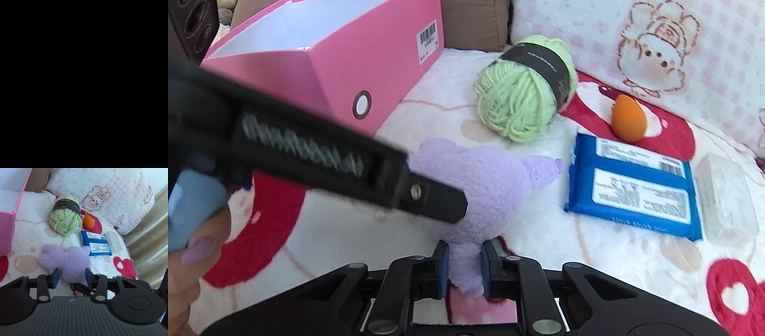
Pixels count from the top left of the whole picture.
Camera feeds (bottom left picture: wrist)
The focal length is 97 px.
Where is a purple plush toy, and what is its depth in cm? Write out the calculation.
Location: (66, 259)
Edge pixels: (39, 263), (90, 266)
Span in pixels = sqrt((90 - 39)^2 + (266 - 263)^2) = 51 px
Real span: about 9.3 cm
Distance = focal length * real span / span in pixels = 97 * 9.3 / 51 = 17.7 cm
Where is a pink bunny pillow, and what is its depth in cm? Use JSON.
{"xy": [109, 197], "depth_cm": 34.9}
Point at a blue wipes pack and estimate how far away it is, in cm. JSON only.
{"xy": [96, 244], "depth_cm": 28.5}
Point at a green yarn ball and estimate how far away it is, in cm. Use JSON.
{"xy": [65, 221], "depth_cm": 20.4}
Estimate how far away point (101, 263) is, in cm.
28.5
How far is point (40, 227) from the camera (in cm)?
21.4
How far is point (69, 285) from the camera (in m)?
0.189
